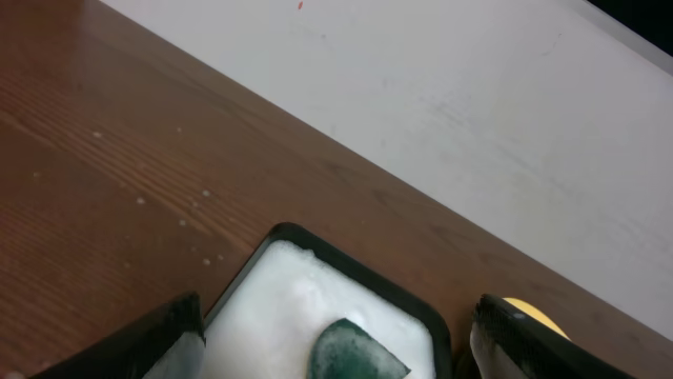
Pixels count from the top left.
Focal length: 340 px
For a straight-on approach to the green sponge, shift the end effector 0.8 cm right and 14.3 cm down.
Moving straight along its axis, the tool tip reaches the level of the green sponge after 9.7 cm.
